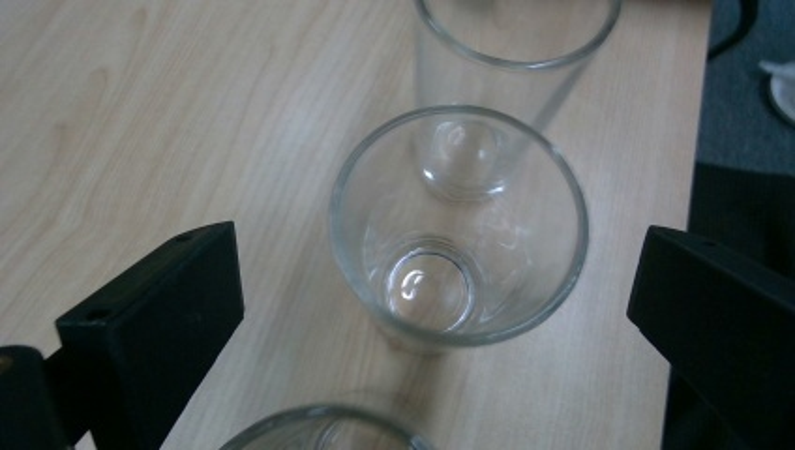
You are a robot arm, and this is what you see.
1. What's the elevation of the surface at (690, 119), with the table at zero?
It's 0.0 inches up.
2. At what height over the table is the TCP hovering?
I'd estimate 3.7 inches.
